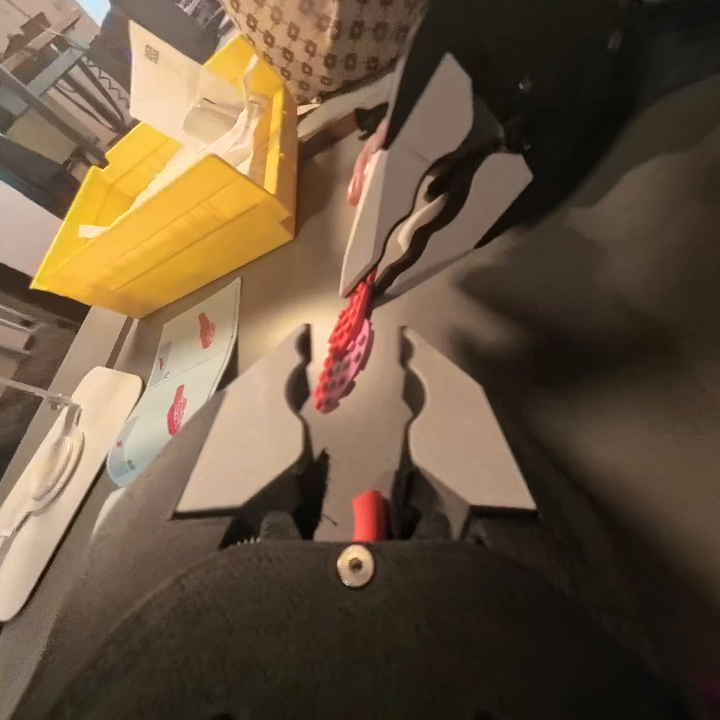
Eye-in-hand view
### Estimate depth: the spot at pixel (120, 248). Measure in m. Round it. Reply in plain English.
In camera coordinates, the spot at pixel (120, 248) has a depth of 0.29 m.

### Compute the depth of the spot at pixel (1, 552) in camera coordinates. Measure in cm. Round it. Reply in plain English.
In camera coordinates, the spot at pixel (1, 552) has a depth of 30 cm.

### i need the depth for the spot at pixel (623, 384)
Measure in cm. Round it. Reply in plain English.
The camera sees the spot at pixel (623, 384) at a depth of 13 cm.

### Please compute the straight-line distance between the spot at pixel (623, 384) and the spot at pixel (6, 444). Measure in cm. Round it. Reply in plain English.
The 3D distance between the spot at pixel (623, 384) and the spot at pixel (6, 444) comes to 357 cm.

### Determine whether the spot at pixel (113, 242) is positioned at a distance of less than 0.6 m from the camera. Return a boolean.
true

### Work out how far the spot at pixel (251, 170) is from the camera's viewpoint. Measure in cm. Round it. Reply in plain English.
The spot at pixel (251, 170) has a depth from the camera of 28 cm.

